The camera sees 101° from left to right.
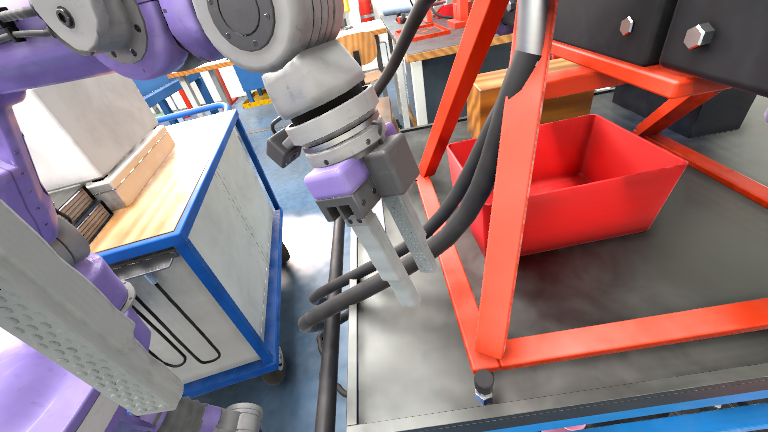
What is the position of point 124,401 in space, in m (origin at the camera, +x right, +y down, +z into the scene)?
(-0.097, 0.069, 0.119)

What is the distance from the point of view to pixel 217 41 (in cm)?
18.8

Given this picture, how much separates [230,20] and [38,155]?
3.194 ft

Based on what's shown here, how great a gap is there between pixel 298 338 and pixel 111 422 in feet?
3.20

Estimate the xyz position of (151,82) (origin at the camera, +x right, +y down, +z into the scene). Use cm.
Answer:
(-211.2, -121.3, 289.9)

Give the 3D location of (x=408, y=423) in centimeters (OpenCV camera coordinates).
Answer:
(2.4, 20.6, 31.7)

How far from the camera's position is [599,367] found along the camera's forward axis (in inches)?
13.17

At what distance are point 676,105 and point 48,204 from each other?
1002 mm

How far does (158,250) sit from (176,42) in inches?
28.20

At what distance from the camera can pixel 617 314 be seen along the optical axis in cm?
37.6

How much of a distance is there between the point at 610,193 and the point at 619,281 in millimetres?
114

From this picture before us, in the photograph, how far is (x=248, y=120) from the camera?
4.46m

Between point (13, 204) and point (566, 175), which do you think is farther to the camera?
point (566, 175)

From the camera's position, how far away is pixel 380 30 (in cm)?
271.0

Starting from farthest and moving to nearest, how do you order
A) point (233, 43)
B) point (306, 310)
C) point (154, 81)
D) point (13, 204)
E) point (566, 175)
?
point (154, 81) > point (306, 310) > point (566, 175) > point (13, 204) > point (233, 43)

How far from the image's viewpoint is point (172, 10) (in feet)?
0.61

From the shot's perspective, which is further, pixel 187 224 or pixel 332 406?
pixel 187 224

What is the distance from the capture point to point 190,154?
1.16m

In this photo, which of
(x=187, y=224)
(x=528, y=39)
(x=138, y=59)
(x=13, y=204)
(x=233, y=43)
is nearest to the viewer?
(x=233, y=43)

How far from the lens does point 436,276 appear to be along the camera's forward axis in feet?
1.54

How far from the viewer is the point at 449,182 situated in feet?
2.17

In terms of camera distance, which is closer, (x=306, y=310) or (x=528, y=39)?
(x=528, y=39)

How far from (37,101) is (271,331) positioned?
3.053 ft
